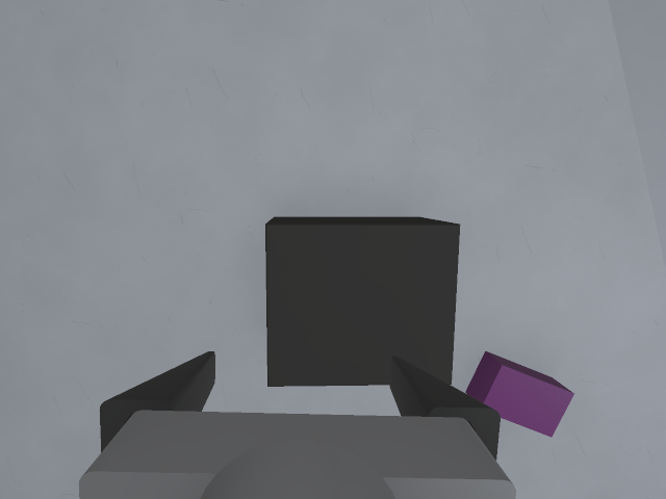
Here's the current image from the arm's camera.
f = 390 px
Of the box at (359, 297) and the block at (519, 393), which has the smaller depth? The box
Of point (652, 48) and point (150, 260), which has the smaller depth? Point (150, 260)
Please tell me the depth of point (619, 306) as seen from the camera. About 28.9 cm
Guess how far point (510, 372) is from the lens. About 26.3 cm
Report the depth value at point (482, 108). About 26.2 cm
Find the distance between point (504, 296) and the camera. About 28.1 cm
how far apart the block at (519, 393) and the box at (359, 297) About 14.6 cm
